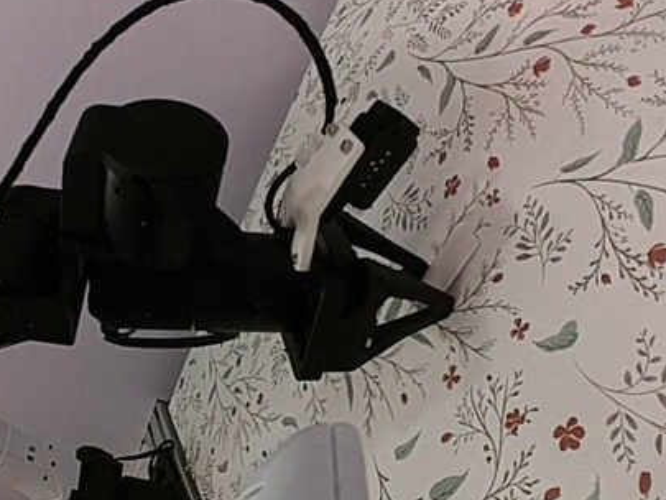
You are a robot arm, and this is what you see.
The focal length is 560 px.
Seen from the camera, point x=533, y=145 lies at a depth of 33.1 cm.
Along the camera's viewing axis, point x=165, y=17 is 69.0 cm out.
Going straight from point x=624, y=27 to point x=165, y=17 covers 59.0 cm.
